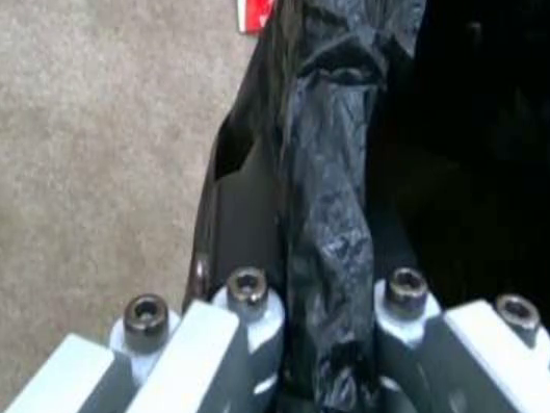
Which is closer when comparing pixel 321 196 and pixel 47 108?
pixel 321 196

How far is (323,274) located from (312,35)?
38 mm

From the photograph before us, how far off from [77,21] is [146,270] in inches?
9.84

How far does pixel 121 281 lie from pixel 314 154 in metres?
0.420

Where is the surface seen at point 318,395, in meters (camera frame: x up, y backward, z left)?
(-0.023, -0.087, -0.007)

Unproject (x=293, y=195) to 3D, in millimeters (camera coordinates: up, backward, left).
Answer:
(2, -99, -4)

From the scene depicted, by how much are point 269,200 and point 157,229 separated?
1.429ft

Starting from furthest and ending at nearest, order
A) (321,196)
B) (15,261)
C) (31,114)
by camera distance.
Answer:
1. (31,114)
2. (15,261)
3. (321,196)

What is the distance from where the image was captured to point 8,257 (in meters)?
0.433

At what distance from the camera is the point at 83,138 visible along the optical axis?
0.524m

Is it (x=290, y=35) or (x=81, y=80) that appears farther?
(x=81, y=80)

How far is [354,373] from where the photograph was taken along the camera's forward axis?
3.45 inches

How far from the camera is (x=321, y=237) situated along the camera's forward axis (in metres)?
0.093

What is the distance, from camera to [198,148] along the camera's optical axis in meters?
0.609

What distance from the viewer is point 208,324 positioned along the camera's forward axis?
0.274 feet

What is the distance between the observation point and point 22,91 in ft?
1.659

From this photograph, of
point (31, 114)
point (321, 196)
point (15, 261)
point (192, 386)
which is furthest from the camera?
point (31, 114)

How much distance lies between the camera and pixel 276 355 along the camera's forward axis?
0.306ft

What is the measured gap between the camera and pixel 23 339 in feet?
1.358

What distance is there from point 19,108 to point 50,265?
0.134m

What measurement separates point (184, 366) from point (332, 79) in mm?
53

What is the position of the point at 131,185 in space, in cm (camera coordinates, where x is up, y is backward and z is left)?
(1.7, -53.4, 15.2)
